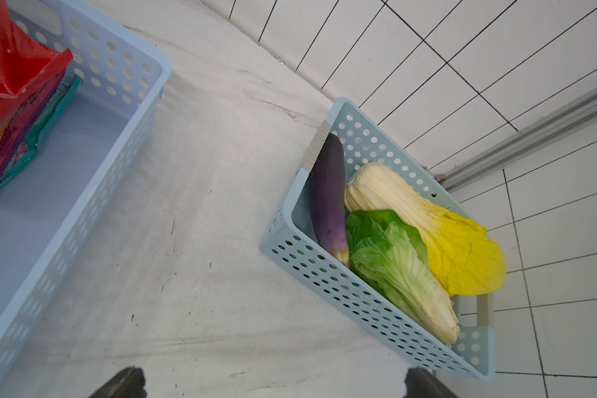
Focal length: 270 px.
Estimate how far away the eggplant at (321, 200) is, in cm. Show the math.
Real span ≈ 4.0 cm
Endpoints: (309, 201), (343, 200)
Span in pixels = √((343 − 309)² + (201 − 200)²) = 34 px
Depth = focal length × real span ÷ span in pixels = 270 × 4.0 ÷ 34 = 31.8 cm
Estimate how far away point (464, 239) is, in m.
0.330
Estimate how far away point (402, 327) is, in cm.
28.7
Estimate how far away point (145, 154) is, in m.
0.285
